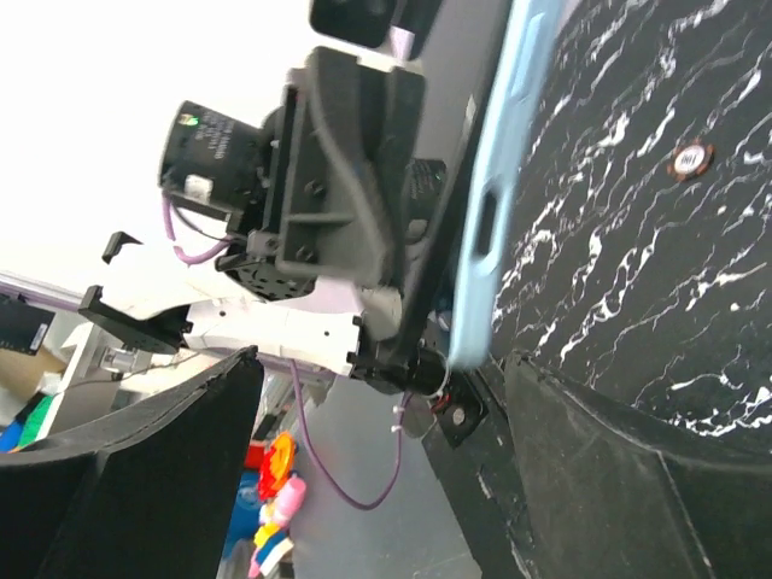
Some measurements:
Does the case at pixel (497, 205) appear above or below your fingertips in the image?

above

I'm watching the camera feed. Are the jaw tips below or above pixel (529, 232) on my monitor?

below

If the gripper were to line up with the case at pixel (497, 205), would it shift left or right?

right

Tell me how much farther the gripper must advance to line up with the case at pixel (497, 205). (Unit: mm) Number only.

16

